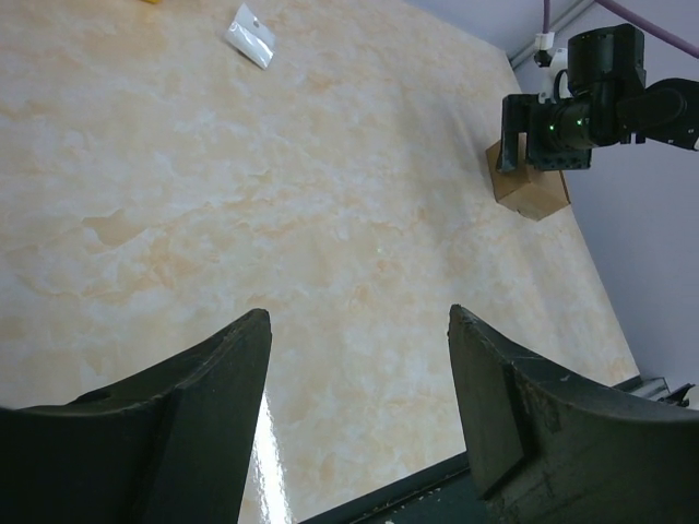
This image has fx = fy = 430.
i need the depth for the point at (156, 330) I'd say 31.6 cm.
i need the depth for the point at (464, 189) I'd say 62.5 cm.
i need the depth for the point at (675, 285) I'd say 73.1 cm.
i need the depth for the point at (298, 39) I'd say 53.6 cm.
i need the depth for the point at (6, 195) I'd say 29.2 cm.
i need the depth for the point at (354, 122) I'd say 53.7 cm.
